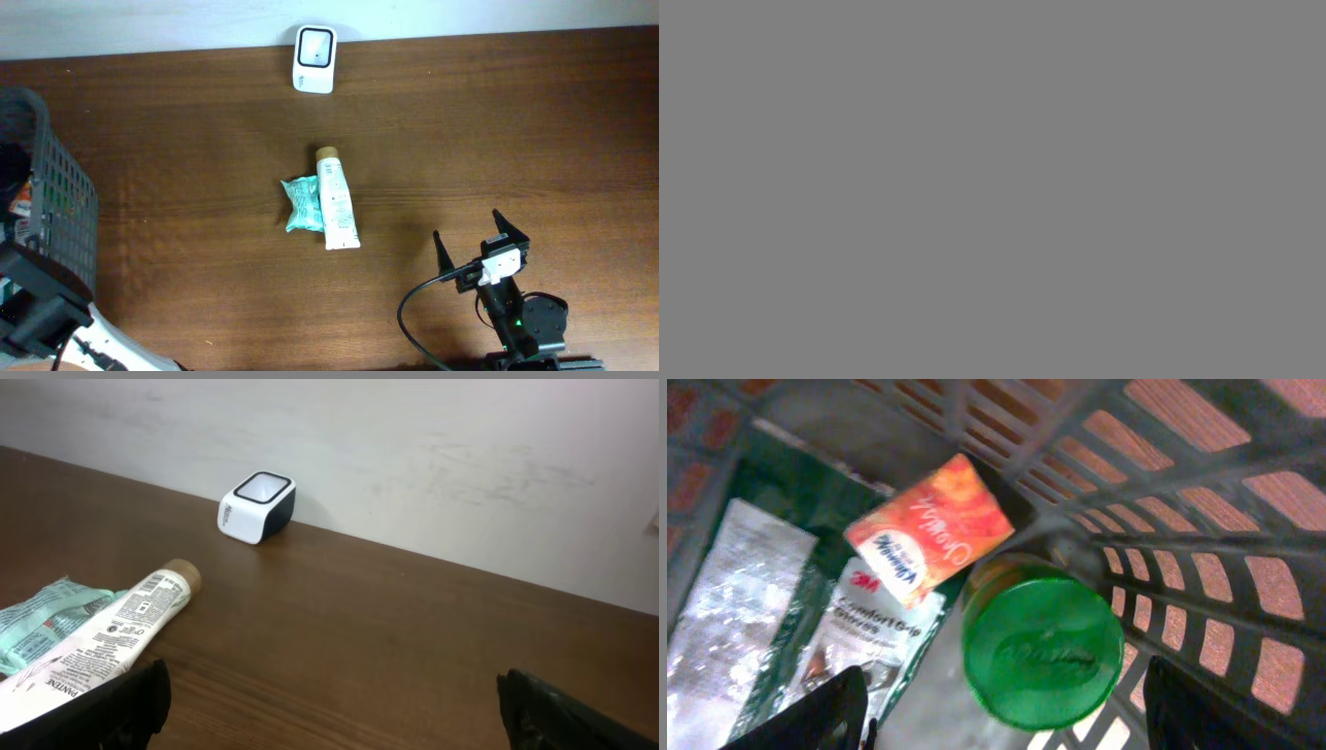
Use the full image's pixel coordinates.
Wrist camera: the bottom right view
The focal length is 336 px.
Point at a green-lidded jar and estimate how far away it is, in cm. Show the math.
Position in the image: (1042, 649)
Endpoints: (974, 689), (1116, 618)
Span in the image = sqrt((1116 - 974)**2 + (689 - 618)**2) = 159 px
True span ~ 5.7 cm
Distance = focal length * true span / span in the image = 336 * 5.7 / 159 = 12.0 cm
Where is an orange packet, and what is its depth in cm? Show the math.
Position in the image: (929, 528)
Endpoints: (873, 571), (991, 493)
Span in the image = sqrt((991 - 873)**2 + (571 - 493)**2) = 141 px
True span ~ 6.5 cm
Distance = focal length * true span / span in the image = 336 * 6.5 / 141 = 15.5 cm
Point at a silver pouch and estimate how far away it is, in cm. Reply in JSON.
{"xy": [729, 616], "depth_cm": 16.4}
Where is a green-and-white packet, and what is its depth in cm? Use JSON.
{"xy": [873, 626], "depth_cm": 17.0}
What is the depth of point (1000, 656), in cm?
11.9
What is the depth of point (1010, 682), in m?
0.120
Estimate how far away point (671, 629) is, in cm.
16.3
